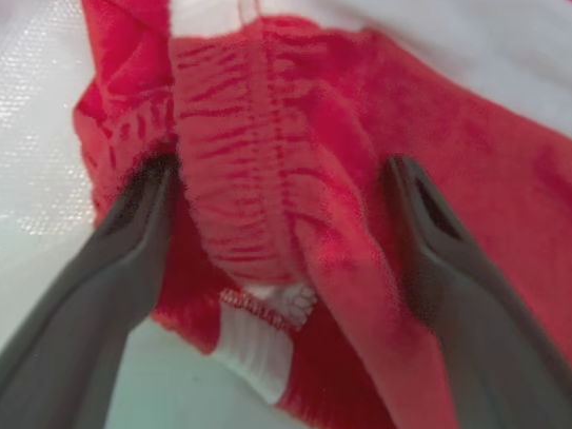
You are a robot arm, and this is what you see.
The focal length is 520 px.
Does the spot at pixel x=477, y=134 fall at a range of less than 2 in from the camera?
No.

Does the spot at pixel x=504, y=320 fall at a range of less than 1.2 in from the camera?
No.

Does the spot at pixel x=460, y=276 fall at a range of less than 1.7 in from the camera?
No.

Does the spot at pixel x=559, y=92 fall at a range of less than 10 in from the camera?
Yes.

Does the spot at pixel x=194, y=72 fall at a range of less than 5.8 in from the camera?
Yes.

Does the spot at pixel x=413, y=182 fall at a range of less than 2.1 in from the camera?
No.

